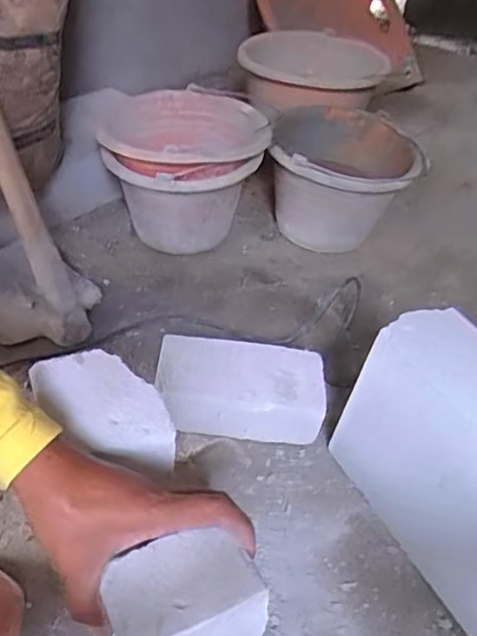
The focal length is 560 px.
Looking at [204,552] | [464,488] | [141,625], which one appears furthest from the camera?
[464,488]

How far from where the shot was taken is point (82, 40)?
1.40 meters

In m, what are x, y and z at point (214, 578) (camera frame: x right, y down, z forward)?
(-0.016, 0.170, 0.354)

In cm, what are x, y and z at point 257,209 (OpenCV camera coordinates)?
(3.4, -20.2, 109.1)

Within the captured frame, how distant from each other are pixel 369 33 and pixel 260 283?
1.21 meters

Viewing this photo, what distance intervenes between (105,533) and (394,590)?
355 millimetres

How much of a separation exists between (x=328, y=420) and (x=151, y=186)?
40.9 centimetres

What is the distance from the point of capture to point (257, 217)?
105.7 cm

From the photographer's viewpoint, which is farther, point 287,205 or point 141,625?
point 287,205

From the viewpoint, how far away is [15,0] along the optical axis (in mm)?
670

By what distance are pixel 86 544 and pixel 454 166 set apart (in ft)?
3.49

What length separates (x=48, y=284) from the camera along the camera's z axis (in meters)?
0.71

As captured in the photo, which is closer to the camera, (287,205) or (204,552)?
(204,552)

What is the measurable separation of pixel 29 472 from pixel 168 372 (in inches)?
11.72

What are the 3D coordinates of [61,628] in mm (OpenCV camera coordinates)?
(-166, 291, 497)

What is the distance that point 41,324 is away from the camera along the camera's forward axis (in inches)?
31.05

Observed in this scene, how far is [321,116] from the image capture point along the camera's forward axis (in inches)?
40.03

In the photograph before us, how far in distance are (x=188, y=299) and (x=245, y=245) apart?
0.16 meters

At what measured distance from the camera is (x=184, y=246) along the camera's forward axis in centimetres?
92.5

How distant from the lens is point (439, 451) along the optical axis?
0.53m

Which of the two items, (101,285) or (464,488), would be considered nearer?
(464,488)

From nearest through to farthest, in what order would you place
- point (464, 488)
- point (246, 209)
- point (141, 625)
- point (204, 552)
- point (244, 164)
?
point (141, 625), point (204, 552), point (464, 488), point (244, 164), point (246, 209)

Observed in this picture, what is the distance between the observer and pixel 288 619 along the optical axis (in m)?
0.53
